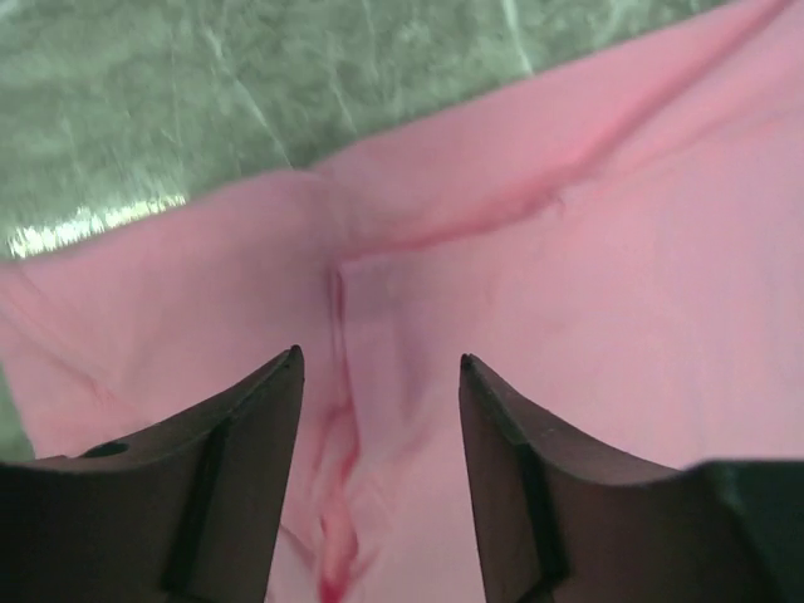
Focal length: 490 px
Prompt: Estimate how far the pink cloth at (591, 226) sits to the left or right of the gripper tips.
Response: 10.4 centimetres right

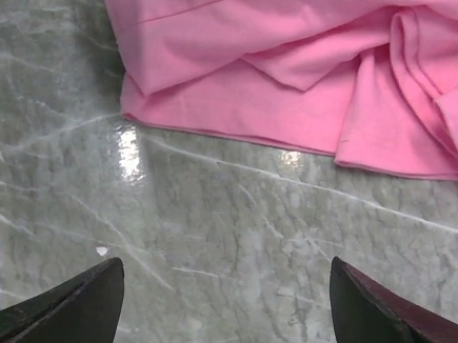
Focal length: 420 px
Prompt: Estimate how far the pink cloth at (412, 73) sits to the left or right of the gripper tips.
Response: 11.7 centimetres right

